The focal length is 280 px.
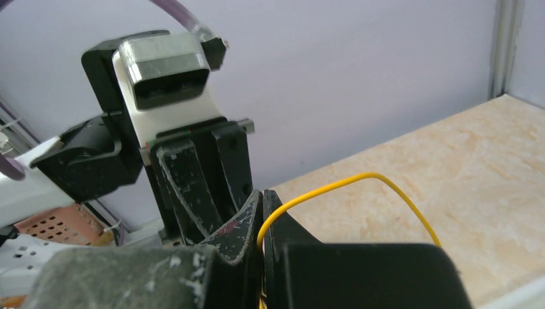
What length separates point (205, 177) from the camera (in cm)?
18.8

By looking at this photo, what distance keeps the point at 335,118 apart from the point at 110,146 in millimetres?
516

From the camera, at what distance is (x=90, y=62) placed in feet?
0.70

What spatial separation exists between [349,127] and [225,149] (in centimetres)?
55.2

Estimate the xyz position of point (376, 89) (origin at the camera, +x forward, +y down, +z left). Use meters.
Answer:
(0.639, -0.155, -0.239)

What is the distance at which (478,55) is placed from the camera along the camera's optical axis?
25.02 inches

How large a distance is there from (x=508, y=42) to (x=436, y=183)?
0.38m

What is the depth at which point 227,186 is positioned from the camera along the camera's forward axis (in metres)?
0.19

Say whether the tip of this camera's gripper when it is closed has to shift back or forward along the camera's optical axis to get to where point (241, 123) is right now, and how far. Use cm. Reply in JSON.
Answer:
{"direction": "forward", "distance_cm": 4.8}

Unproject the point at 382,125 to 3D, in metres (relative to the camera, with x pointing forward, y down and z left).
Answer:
(0.694, -0.078, -0.275)

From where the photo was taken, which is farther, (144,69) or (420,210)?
(420,210)

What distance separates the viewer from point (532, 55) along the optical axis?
0.58m

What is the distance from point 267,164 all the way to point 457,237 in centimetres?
41.9

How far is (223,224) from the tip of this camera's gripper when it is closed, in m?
0.05

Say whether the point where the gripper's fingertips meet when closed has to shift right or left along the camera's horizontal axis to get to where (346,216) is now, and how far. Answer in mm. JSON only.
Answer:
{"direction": "right", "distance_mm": 146}

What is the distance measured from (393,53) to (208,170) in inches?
22.23

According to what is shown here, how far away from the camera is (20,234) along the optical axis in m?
0.36

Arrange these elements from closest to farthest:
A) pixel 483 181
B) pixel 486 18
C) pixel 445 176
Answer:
pixel 483 181 < pixel 445 176 < pixel 486 18

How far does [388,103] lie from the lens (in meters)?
0.66

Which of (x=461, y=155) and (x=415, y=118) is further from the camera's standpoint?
(x=415, y=118)

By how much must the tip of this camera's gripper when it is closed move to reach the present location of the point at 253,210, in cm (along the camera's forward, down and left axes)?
(-4.0, 0.1, 0.4)

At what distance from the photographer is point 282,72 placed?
0.58 metres

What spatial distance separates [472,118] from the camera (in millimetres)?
623

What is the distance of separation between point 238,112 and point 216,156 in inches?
17.36

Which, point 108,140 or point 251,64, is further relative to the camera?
point 251,64

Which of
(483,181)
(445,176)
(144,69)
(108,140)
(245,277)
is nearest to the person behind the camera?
(245,277)

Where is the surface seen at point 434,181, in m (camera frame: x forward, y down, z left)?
(0.528, 0.047, -0.309)
